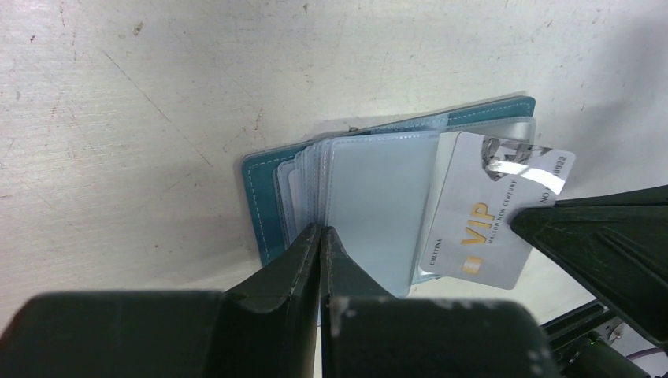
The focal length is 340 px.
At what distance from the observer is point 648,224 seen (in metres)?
0.147

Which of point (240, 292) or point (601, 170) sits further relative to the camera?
point (601, 170)

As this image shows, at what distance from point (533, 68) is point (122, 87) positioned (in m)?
0.193

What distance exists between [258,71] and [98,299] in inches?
4.13

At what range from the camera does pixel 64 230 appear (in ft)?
0.384

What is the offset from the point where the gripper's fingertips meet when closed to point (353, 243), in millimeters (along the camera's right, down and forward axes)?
(15, 7, 12)

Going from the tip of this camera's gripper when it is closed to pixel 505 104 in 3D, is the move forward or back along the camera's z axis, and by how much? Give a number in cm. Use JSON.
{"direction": "forward", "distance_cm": 3.2}

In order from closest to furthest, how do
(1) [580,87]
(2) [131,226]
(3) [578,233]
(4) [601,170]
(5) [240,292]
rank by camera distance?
(5) [240,292] → (2) [131,226] → (3) [578,233] → (1) [580,87] → (4) [601,170]

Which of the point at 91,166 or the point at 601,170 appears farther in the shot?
the point at 601,170

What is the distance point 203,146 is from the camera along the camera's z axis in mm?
125

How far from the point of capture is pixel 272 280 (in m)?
0.084

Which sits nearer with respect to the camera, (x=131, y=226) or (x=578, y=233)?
(x=131, y=226)

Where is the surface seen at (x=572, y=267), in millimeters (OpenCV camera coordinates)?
(119, 37, 167)

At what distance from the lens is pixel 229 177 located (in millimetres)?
135

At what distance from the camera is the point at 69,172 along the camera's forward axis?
4.34 inches

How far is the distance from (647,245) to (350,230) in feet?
0.435

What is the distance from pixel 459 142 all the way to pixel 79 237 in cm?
16.3

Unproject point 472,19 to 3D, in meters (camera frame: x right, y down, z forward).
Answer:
(0.063, -0.078, 0.151)

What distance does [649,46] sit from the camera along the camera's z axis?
0.715 feet

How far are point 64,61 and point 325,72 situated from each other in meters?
0.083

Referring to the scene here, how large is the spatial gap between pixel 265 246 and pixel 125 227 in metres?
0.056

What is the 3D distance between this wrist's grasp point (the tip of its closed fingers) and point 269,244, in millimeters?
24

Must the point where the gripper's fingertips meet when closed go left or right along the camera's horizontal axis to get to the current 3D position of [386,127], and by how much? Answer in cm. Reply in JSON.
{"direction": "right", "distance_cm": 3.0}

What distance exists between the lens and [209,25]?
0.110 metres

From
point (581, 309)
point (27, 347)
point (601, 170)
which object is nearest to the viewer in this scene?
point (27, 347)

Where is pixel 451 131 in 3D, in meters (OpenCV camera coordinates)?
(0.060, -0.031, 0.169)

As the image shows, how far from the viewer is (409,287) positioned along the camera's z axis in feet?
0.629
